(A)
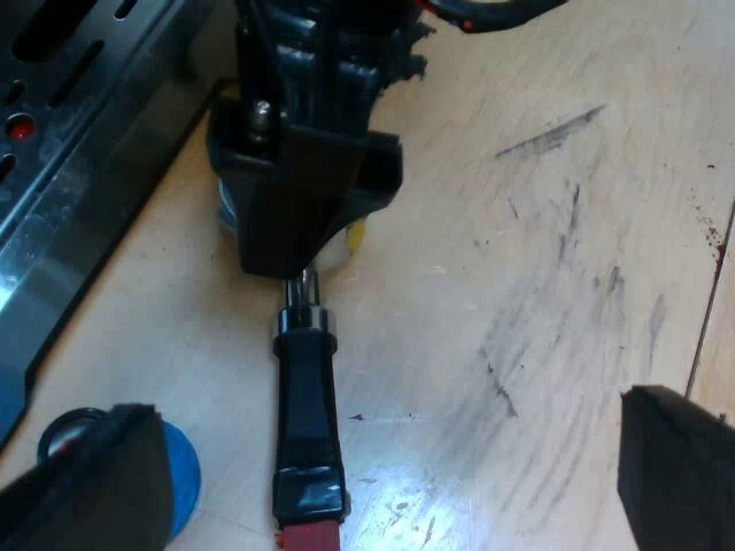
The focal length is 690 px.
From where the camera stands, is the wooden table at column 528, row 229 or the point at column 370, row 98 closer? The point at column 370, row 98
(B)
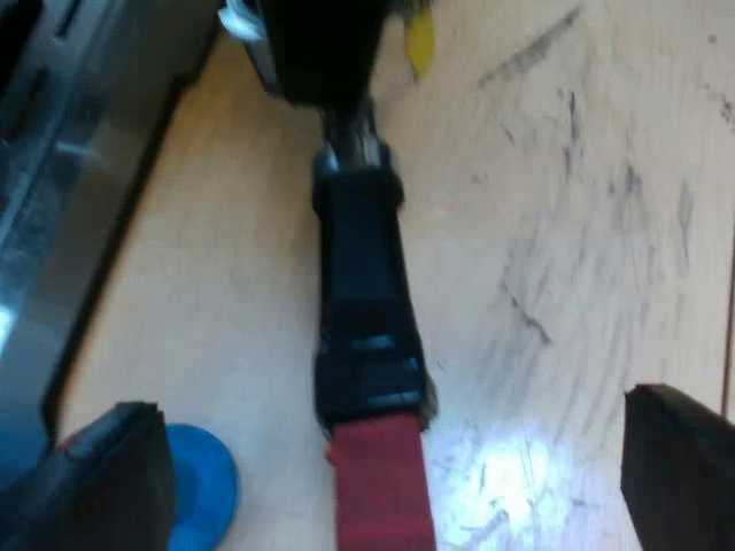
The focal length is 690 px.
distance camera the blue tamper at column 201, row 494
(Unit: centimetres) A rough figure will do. 24 centimetres
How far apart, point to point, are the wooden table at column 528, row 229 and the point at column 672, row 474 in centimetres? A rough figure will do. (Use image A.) 23 centimetres
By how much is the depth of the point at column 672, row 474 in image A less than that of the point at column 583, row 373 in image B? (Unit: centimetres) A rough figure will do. 16 centimetres
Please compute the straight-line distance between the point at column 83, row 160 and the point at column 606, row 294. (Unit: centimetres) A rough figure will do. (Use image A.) 23 centimetres
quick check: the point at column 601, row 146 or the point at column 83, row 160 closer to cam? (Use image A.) The point at column 83, row 160
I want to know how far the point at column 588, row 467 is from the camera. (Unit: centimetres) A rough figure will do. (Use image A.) 28 centimetres
